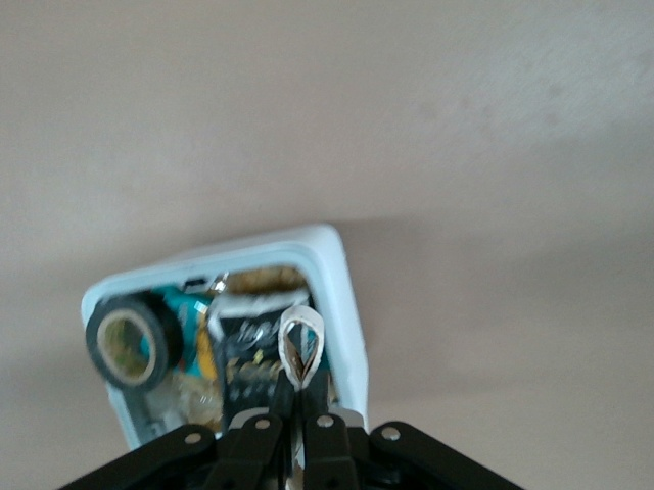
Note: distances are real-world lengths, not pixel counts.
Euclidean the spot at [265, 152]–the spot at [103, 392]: 28.8 cm
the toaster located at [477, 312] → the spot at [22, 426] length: not found
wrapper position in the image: [246, 356]
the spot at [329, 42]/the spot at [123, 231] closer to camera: the spot at [329, 42]
